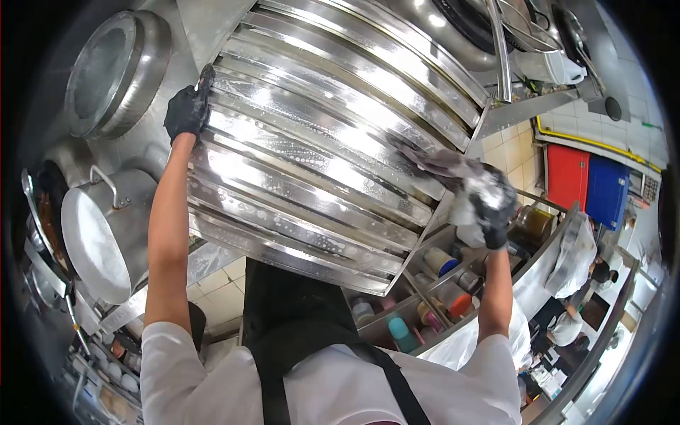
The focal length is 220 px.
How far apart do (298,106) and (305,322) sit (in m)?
0.470

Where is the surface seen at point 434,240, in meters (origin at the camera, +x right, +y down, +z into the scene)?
(0.667, 0.155, 1.505)

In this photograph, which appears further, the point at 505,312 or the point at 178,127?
the point at 505,312

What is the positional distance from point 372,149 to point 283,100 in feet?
0.667

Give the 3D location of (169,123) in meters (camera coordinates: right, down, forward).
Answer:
(-0.328, -0.179, 0.280)

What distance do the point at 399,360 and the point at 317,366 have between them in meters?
0.137

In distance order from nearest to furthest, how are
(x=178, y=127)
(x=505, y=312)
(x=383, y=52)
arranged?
(x=178, y=127)
(x=505, y=312)
(x=383, y=52)

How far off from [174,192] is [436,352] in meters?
0.974

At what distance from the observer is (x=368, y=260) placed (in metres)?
0.533

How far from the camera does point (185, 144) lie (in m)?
0.275

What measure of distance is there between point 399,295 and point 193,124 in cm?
168.1

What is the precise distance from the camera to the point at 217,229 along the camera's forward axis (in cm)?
41.2

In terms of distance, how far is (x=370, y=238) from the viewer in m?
0.519

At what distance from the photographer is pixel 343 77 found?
1.199 feet

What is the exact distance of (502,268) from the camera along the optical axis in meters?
0.319

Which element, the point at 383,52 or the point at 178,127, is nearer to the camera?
the point at 178,127

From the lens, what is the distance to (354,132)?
410 mm

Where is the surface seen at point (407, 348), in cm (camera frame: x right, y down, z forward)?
(30.5, 62.6, 89.1)

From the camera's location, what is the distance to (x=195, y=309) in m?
1.370

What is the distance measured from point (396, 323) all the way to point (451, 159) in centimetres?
96.3

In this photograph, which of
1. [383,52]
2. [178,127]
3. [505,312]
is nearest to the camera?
[178,127]

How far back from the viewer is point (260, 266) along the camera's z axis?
619 mm
